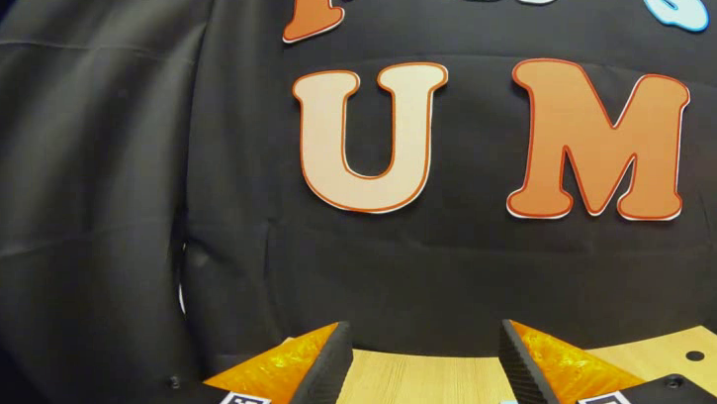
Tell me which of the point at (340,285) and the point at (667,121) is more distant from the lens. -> the point at (340,285)
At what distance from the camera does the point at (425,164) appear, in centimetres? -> around 53.8 cm
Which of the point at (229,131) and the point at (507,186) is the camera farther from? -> the point at (229,131)
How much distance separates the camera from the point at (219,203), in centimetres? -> around 67.6 cm
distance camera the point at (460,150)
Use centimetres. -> around 50.4 cm
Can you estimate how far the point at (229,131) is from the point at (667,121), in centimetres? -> around 88.7 cm
